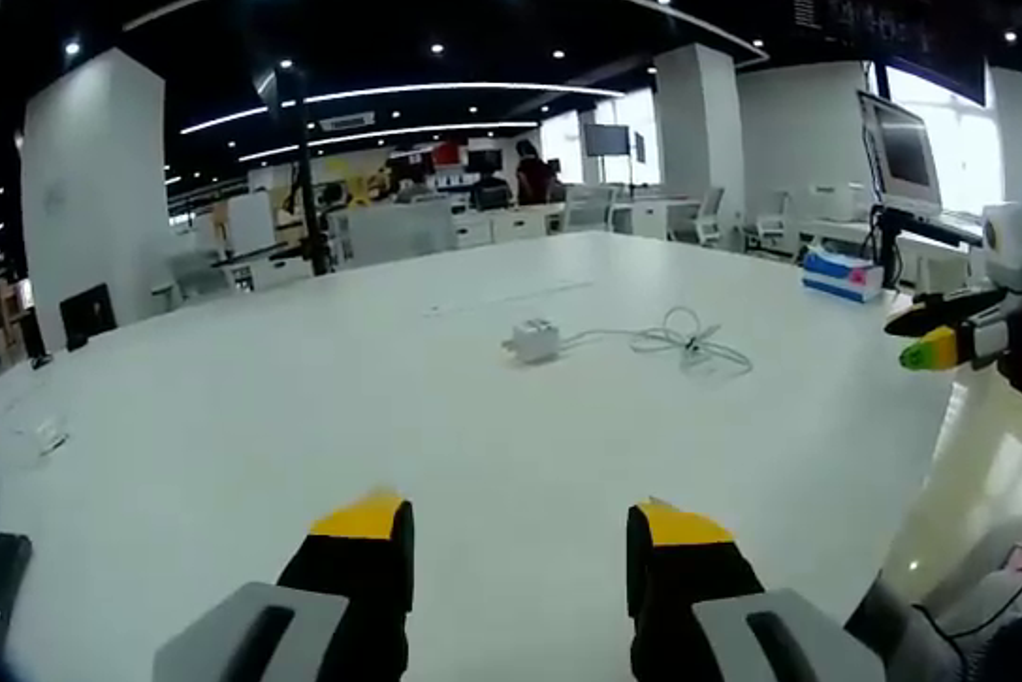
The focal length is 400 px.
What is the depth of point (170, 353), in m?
0.539
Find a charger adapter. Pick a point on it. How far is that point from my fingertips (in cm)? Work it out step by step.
Where the fingertips would meet: at (500, 465), depth ≈ 12.4 cm
Charger adapter: at (535, 341), depth ≈ 40.2 cm
Ahead = object depth - fingertip depth = 40.2 - 12.4 = 27.8 cm
Right of the fingertips ≈ 3.0 cm
Down from the fingertips ≈ -2.0 cm
Straight-line distance = sqrt(ahead^2 + right^2 + down^2) = sqrt(27.8^2 + 3.0^2 + (-2.0)^2) = 28.0 cm
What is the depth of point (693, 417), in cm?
28.2
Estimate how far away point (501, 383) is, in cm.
37.4
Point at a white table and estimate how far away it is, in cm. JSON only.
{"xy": [258, 415], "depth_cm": 33.5}
